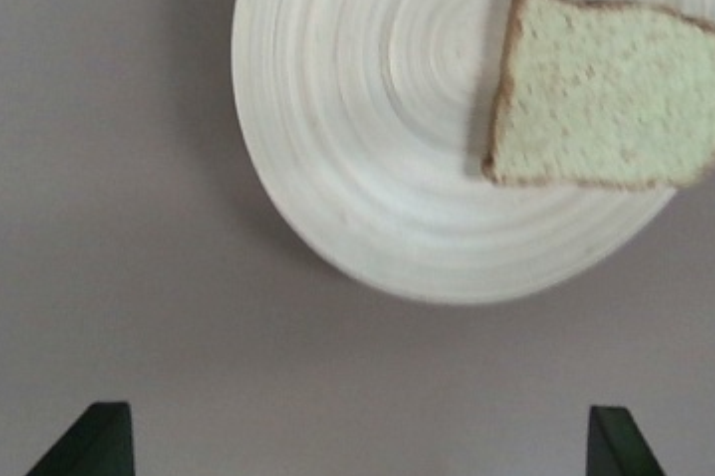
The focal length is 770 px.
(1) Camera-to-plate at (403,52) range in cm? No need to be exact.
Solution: It's about 44 cm away.
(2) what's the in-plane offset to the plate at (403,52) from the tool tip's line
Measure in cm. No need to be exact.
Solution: It needs 1 cm to the right and 10 cm up.
